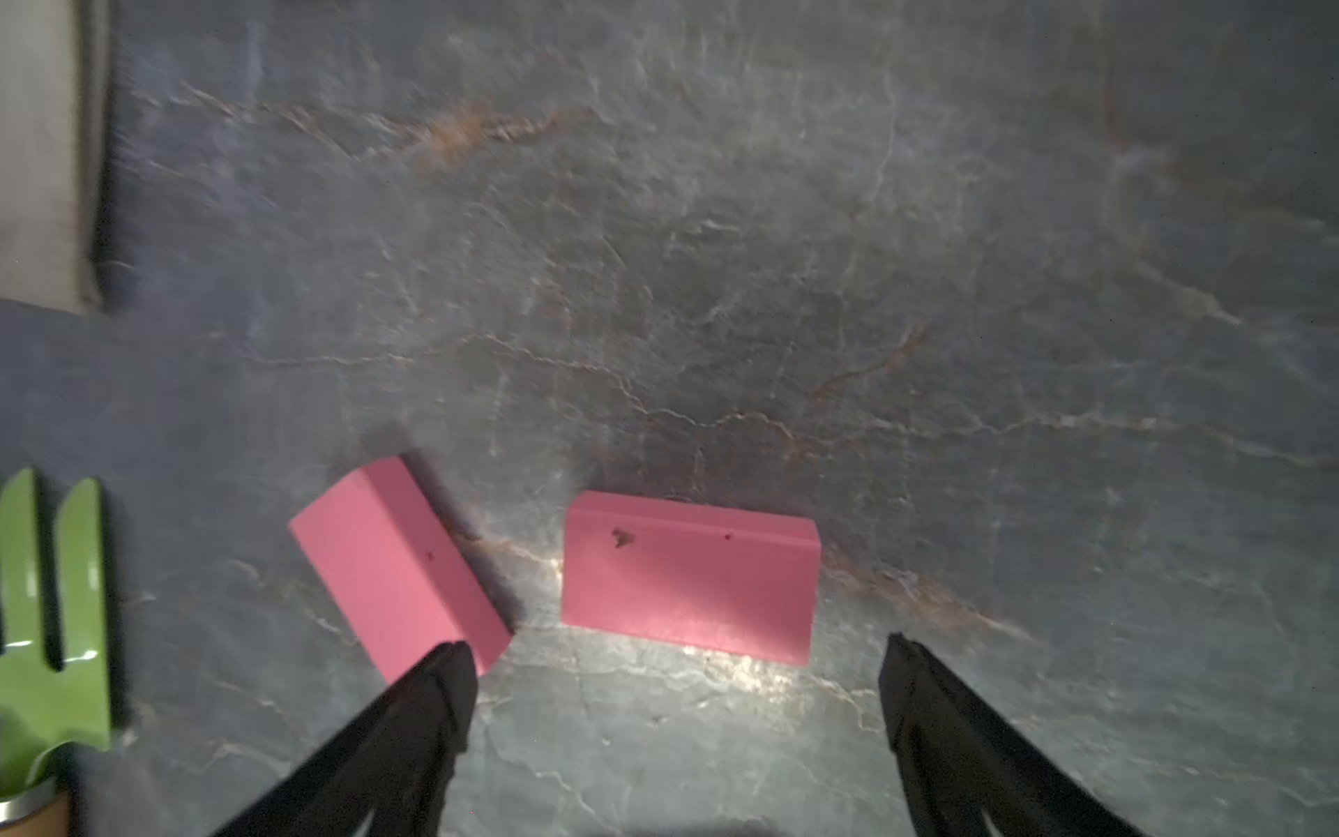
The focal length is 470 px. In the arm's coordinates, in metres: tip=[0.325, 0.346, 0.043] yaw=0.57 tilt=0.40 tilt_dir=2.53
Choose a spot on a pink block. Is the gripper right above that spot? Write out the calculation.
Pink block: pixel (379, 547)
Going straight down, the gripper lands at: (684, 633)
Error right in the image ≈ -0.080 m
Error up in the image ≈ 0.014 m
Image right, in the arm's axes = (cos(yaw), sin(yaw)) = (cos(0.57), sin(0.57)) = (0.842, 0.540)
Image up, in the arm's axes = (-sin(yaw), cos(yaw)) = (-0.540, 0.842)
Move = error right × image right + error up × image up = -0.080 × (0.842, 0.540) + 0.014 × (-0.540, 0.842) = (-0.075, -0.031) m
Goal = tip + move = (0.325, 0.346) + (-0.075, -0.031) = (0.250, 0.315) m
Distance to move = √((-0.075)² + (-0.031)²) = 0.081 m
Lined up (within 0.02 m)? 0.081 ≥ 0.02, so no
